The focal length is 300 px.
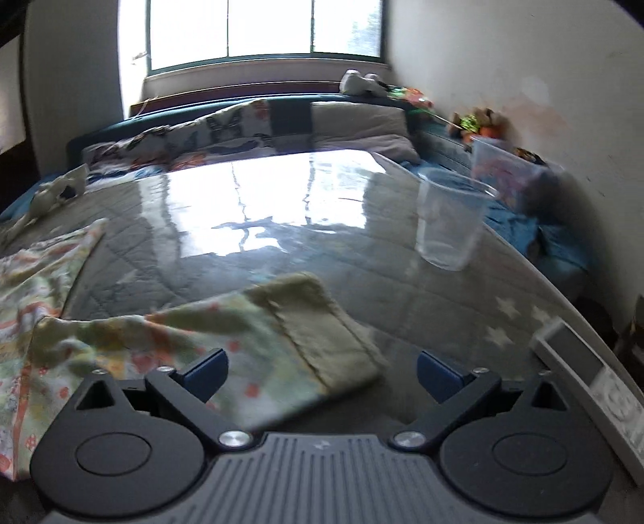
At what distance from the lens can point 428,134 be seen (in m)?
1.618

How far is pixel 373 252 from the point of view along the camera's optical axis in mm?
267

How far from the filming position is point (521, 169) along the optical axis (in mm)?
973

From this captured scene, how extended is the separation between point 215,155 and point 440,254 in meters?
1.463

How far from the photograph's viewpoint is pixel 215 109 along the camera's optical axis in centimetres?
144.6

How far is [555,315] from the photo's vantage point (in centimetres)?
20.1

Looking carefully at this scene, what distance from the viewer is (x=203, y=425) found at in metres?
0.060

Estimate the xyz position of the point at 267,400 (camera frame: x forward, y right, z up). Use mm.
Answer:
(150, -29, -65)

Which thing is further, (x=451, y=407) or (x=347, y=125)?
(x=347, y=125)

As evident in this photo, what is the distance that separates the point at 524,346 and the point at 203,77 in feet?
8.130

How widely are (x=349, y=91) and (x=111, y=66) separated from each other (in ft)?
5.099

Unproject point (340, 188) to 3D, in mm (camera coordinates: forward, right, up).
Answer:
(391, 25, 122)

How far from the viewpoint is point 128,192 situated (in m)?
0.409

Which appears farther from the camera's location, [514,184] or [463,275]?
[514,184]

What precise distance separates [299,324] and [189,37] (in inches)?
106.69

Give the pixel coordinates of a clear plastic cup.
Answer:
(450, 217)

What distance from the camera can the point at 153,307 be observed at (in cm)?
20.5

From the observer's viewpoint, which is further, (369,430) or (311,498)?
(369,430)
